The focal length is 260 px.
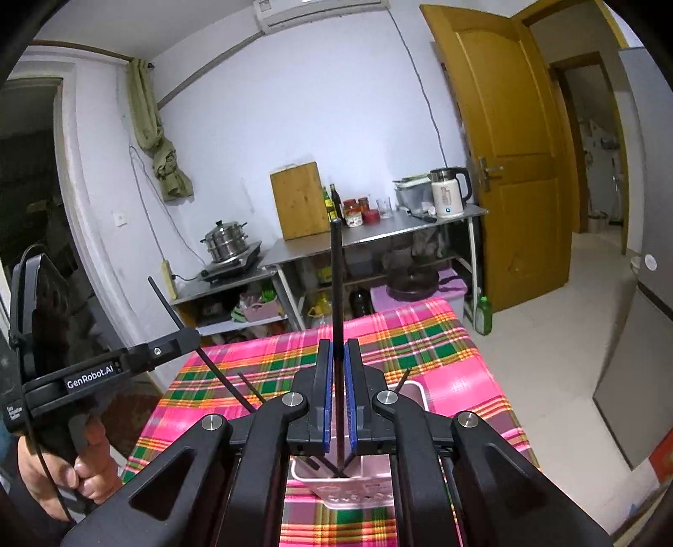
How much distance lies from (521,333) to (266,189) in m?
1.83

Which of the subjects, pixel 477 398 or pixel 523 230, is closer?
pixel 477 398

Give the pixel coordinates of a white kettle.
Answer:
[448, 193]

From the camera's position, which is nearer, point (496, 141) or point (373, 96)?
point (496, 141)

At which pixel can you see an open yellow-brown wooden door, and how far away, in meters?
(505, 167), 1.123 meters

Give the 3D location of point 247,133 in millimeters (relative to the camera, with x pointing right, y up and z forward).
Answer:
(-577, 916, 1440)

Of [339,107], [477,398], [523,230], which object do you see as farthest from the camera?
[339,107]

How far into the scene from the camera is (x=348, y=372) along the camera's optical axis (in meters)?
0.10

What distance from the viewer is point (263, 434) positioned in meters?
0.06

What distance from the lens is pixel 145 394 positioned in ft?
5.19

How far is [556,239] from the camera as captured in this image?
1273 millimetres

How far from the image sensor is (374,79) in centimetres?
128.8

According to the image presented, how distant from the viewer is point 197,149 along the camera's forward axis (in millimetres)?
1454

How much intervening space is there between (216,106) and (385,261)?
1552 millimetres

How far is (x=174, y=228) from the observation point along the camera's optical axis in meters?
1.49

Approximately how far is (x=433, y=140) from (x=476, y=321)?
1.16 m

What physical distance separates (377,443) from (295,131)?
5.561 ft

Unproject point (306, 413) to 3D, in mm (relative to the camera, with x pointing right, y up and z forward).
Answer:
(-9, -44, 73)

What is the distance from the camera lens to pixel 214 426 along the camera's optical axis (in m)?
0.06
